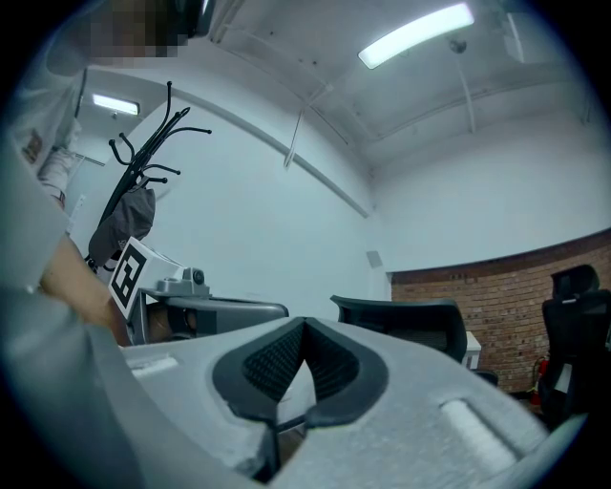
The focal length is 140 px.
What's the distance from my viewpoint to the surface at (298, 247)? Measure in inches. 42.8
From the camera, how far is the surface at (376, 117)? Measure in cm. 165.9
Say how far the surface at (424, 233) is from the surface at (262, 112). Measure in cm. 220.9
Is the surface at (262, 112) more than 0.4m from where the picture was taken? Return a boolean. true
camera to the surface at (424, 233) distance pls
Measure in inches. 58.8
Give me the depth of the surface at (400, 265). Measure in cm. 161.5
